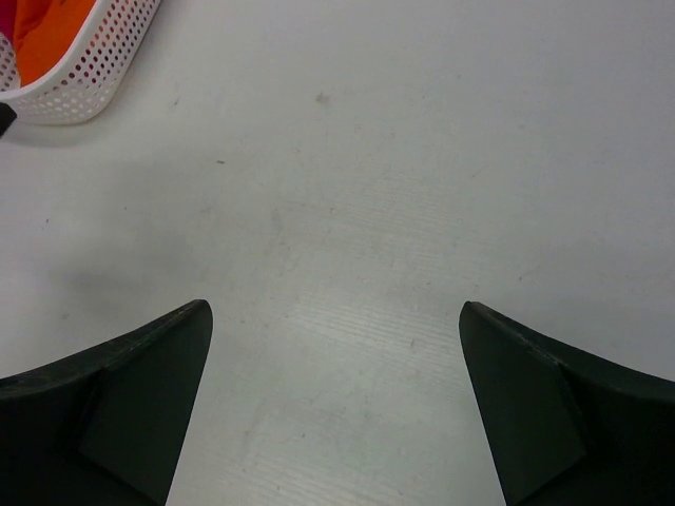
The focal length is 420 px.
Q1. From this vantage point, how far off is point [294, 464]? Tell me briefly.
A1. The z-distance from the camera to point [294, 464] is 32.0 cm.

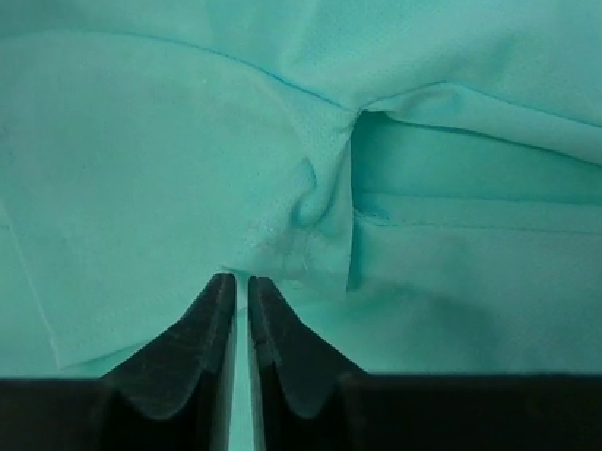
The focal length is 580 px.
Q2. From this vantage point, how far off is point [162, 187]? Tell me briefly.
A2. The z-distance from the camera to point [162, 187] is 21.0 cm.

